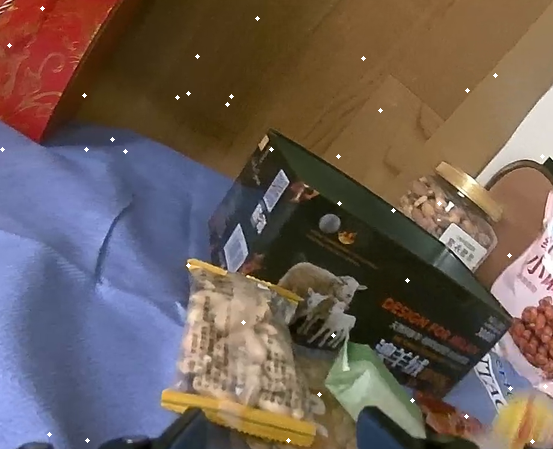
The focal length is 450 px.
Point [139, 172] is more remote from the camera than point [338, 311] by 7.0 centimeters.
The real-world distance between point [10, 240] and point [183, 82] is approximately 26.9 centimeters.
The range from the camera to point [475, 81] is 43.9 centimeters.
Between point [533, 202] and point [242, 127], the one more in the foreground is point [242, 127].
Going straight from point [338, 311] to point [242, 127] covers 24.4 centimeters.
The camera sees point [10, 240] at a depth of 17.1 centimeters.
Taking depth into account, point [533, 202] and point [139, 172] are 46.7 centimeters apart.
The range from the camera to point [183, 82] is 40.0 centimeters.
